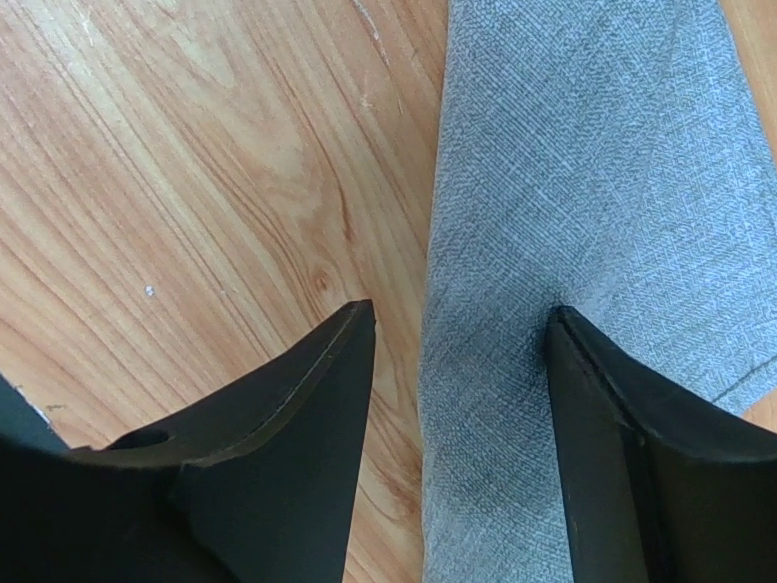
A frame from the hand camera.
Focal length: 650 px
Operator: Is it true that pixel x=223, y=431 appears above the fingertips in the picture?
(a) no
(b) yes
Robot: (a)
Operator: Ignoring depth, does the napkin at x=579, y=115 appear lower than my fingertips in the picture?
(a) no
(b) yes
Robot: (a)
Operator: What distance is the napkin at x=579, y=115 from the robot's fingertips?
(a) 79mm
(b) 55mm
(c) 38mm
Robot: (b)
